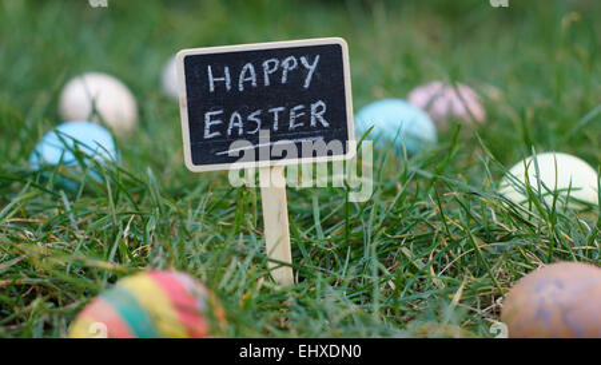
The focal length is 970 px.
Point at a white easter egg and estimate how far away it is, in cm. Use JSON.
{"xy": [99, 102], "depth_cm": 66.9}
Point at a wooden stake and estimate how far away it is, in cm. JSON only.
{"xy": [277, 222], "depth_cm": 45.0}
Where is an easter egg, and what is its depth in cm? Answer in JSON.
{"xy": [151, 309], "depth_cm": 39.2}
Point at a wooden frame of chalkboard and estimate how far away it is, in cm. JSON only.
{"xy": [262, 94], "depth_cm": 44.8}
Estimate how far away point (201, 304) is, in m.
0.396
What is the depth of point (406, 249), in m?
0.474
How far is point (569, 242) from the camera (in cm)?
47.6
